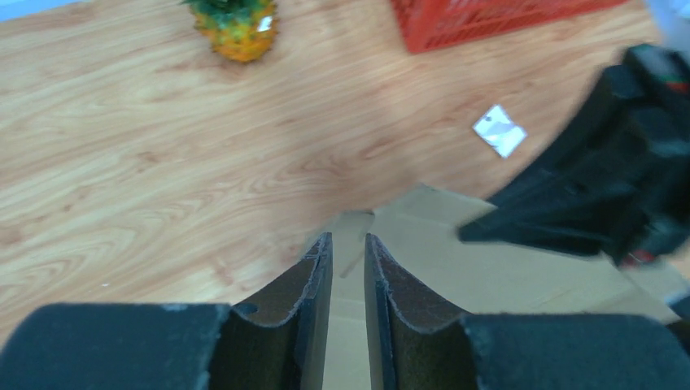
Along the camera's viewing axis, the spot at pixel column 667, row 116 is 13.4 cm out.
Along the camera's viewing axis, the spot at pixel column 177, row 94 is 46.9 cm out.
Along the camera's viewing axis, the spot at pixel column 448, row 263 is 24.9 cm out.
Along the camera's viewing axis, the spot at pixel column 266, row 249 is 45.6 cm out.
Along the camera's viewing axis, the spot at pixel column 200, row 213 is 45.2 cm out.
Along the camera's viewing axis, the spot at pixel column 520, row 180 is 19.4 cm out.
